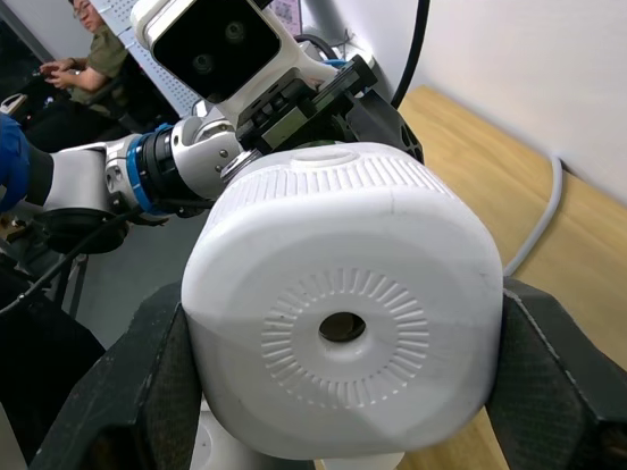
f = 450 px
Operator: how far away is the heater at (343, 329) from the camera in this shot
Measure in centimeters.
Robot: 8.6 centimeters
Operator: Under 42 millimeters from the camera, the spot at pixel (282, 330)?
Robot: No
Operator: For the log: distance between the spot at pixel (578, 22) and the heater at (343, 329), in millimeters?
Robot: 320 millimeters
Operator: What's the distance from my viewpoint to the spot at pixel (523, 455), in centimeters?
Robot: 7.4 centimeters
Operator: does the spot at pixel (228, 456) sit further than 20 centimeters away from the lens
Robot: Yes
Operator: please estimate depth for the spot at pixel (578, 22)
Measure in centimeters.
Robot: 30.1 centimeters
